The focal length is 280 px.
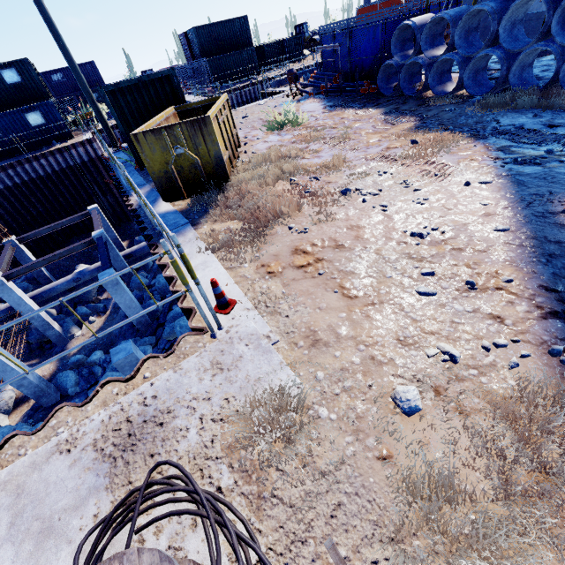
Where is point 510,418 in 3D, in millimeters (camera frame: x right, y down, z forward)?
(1747, 1037, 2162)

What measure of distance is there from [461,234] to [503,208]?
3.18ft

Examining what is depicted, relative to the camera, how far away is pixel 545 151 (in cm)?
559

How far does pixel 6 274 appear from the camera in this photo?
550 inches

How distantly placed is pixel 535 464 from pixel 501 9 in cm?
1179

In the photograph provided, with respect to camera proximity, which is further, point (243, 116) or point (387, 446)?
point (243, 116)

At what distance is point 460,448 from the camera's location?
2.10m

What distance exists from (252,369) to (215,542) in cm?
141

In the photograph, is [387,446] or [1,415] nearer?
[387,446]

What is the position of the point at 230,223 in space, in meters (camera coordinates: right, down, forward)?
(-1.07, -1.21, 5.83)

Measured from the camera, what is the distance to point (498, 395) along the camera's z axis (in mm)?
2373

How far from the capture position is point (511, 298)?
309 centimetres

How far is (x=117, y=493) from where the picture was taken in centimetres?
239

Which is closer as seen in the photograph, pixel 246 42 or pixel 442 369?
pixel 442 369

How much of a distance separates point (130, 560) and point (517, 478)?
250 centimetres

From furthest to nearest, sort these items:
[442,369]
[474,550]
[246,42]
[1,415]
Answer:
[246,42] > [1,415] > [442,369] > [474,550]

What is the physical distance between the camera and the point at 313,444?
2305mm

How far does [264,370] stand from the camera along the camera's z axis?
3006 millimetres

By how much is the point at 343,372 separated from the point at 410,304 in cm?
122

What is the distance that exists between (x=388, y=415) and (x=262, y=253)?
3.07 m

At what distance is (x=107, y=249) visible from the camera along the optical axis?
14.6 meters

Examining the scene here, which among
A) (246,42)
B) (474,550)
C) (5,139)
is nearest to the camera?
(474,550)

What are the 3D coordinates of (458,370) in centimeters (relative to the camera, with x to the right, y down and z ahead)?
(155, 77, 248)
